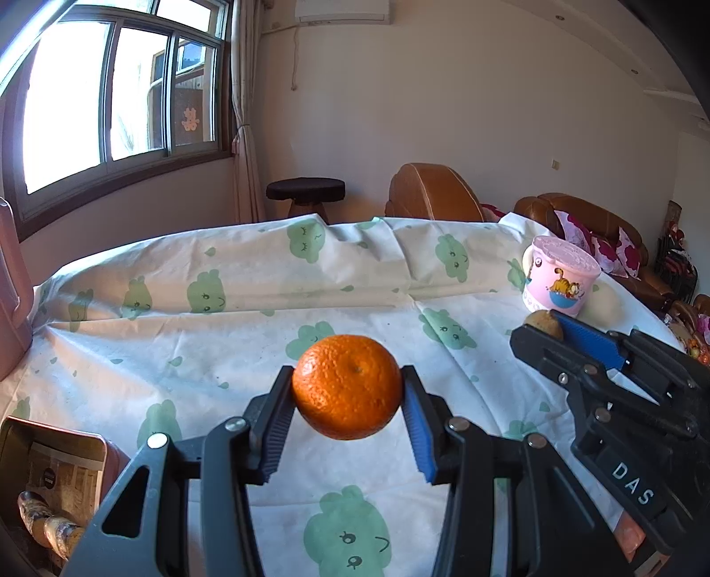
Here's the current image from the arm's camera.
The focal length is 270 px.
Question: How far from the camera would you say pixel x=398, y=145 is? Roughly is fine. Tell me briefly.
Answer: Its depth is about 1973 millimeters.

Question: Give the range difference of pixel x=506, y=229 relative to pixel x=178, y=262. Roughly is fine. Tell me briefly.
Answer: by 107 millimeters

Question: Pixel x=199, y=450 and pixel x=237, y=318: which is further from the camera? Tell me briefly.
Answer: I think pixel x=237, y=318.

Question: What is the depth value of pixel x=141, y=136? Roughly is fine. Tell me briefly.
Answer: Depth: 982 millimeters.

Question: I'm wondering how far pixel x=506, y=229 is from pixel x=277, y=435. Roughly is fine. Tell me briefly.
Answer: Around 424 millimeters.

Question: Range to pixel x=277, y=435? Roughly is fine. Tell me briefly.
Answer: It's roughly 81 millimeters from the lens.

Question: Roughly how far is pixel x=178, y=262 from pixel x=141, y=136 in the actual scene? Roughly is fine. Tell me briefly.
Answer: Roughly 1521 millimeters in a straight line.

Question: Find the real distance, not the image one, between pixel x=237, y=318 and pixel x=398, y=145. Roughly is fine. Tell me briefly.
Answer: They're about 2251 millimeters apart.

